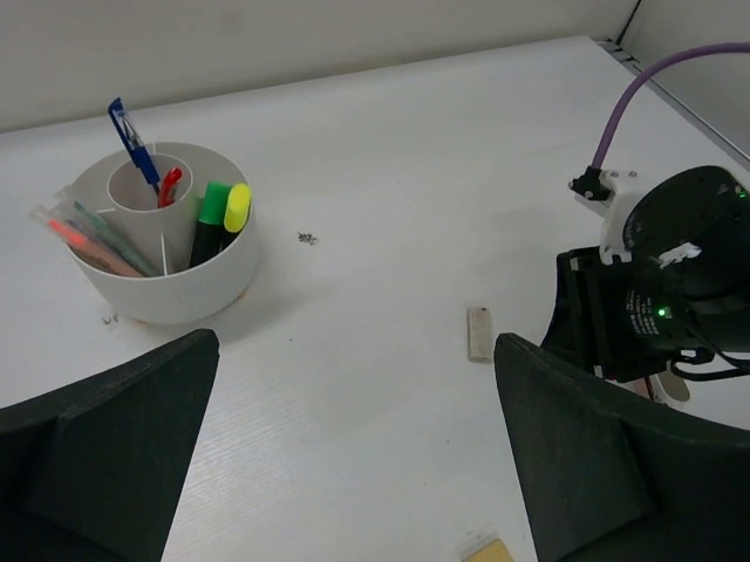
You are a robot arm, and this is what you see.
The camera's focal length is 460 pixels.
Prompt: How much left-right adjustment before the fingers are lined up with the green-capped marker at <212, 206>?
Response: 11.8 cm to the left

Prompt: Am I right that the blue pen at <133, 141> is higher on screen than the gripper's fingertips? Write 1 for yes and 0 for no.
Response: 1

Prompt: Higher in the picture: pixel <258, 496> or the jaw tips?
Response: the jaw tips

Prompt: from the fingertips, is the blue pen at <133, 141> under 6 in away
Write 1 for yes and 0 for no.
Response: 0

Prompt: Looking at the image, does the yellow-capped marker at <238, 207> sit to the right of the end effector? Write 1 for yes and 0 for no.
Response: 0

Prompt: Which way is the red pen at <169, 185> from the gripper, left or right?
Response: left

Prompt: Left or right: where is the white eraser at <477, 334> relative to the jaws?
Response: right

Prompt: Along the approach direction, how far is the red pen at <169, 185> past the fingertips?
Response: 21.0 cm

